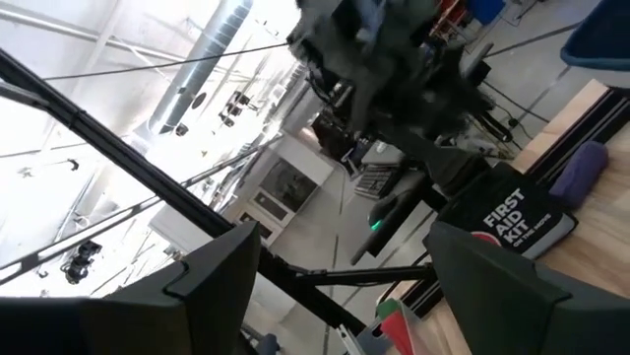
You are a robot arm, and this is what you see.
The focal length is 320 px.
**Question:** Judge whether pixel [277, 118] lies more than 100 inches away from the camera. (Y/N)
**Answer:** Y

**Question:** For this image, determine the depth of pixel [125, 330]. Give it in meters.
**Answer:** 0.04 meters

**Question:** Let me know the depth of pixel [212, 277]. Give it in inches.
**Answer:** 3 inches

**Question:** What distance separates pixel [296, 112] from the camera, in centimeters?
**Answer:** 490 centimeters

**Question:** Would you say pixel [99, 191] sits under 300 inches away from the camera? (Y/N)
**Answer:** Y

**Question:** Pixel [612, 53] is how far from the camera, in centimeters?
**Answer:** 25 centimeters

